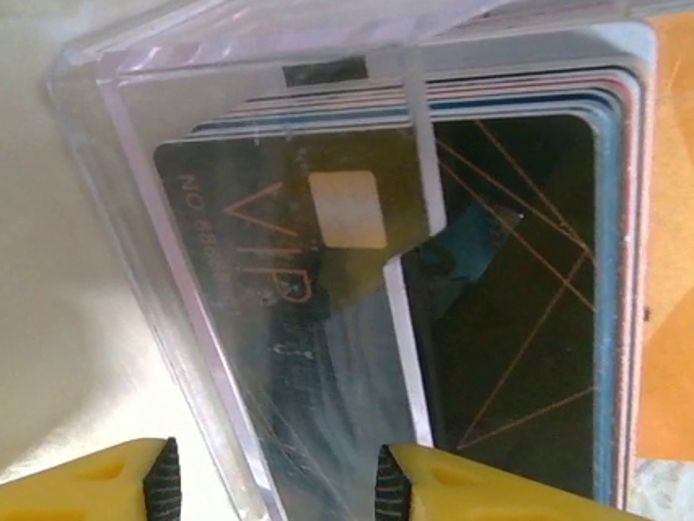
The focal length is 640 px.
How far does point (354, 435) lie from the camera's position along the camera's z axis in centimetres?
9.7

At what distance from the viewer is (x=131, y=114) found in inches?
3.20

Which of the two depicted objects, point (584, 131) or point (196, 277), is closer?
point (584, 131)

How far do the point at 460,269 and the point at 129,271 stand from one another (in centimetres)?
5.0

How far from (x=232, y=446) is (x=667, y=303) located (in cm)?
7.6

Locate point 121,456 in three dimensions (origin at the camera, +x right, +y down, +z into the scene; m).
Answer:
(-0.029, 0.025, 0.081)

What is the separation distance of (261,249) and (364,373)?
0.075ft

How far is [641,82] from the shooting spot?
7.0 cm

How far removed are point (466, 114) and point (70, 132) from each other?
2.06 inches

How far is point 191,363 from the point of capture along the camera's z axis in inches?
4.31

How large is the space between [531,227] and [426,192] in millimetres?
13

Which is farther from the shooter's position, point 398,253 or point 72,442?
point 72,442

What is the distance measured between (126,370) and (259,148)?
4.8cm

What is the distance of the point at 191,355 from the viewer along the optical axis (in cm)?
10.8

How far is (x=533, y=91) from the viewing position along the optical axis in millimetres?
69

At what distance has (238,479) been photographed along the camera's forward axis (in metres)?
0.13

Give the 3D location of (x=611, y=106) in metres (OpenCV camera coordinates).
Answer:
(0.027, -0.016, 0.068)

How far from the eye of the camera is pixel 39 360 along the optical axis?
0.292 ft

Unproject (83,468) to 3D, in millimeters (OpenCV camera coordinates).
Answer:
(-33, 26, 77)

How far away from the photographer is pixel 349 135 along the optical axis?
0.07m
